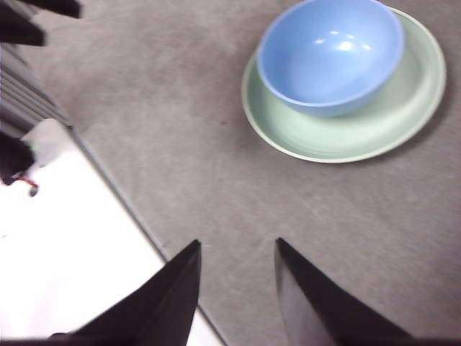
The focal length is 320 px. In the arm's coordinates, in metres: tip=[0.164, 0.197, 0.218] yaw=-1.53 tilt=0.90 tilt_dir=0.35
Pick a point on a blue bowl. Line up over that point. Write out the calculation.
Blue bowl: pixel (328, 53)
Spot straight below the gripper: (313, 303)
Error right in the image ≈ 0.047 m
Error up in the image ≈ 0.259 m
Image right, in the arm's axes = (cos(yaw), sin(yaw)) = (cos(-1.53), sin(-1.53)) = (0.041, -0.999)
Image up, in the arm's axes = (-sin(yaw), cos(yaw)) = (0.999, 0.041)
Move = error right × image right + error up × image up = 0.047 × (0.041, -0.999) + 0.259 × (0.999, 0.041) = (0.261, -0.036) m
New position = tip + move = (0.164, 0.197) + (0.261, -0.036) = (0.425, 0.161) m
Length of the move = √(0.261² + (-0.036)²) = 0.263 m
Lined up before moving (within 0.02 m)? 0.263 ≥ 0.02, so no
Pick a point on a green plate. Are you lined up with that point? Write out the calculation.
Green plate: pixel (361, 135)
Spot straight below the gripper: (313, 303)
Error right in the image ≈ 0.064 m
Error up in the image ≈ 0.155 m
Image right, in the arm's axes = (cos(yaw), sin(yaw)) = (cos(-1.53), sin(-1.53)) = (0.041, -0.999)
Image up, in the arm's axes = (-sin(yaw), cos(yaw)) = (0.999, 0.041)
Move = error right × image right + error up × image up = 0.064 × (0.041, -0.999) + 0.155 × (0.999, 0.041) = (0.157, -0.058) m
New position = tip + move = (0.164, 0.197) + (0.157, -0.058) = (0.321, 0.139) m
Length of the move = √(0.157² + (-0.058)²) = 0.167 m
Lined up (within 0.02 m)? 0.167 ≥ 0.02, so no
